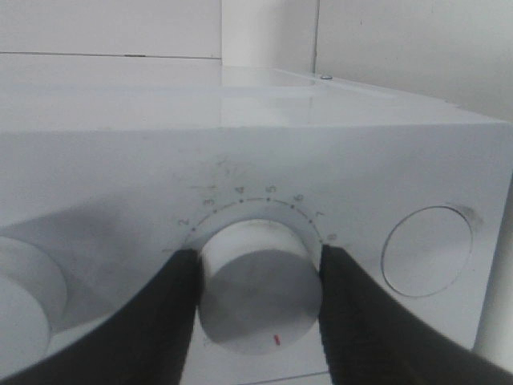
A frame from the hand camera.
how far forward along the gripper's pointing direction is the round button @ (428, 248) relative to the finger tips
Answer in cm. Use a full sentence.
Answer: Along the tool axis, the round button @ (428, 248) sits beyond the tool tip by 1.6 cm.
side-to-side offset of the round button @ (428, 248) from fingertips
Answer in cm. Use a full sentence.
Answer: Compared with the fingertips, the round button @ (428, 248) sits off to the side by 5.8 cm right.
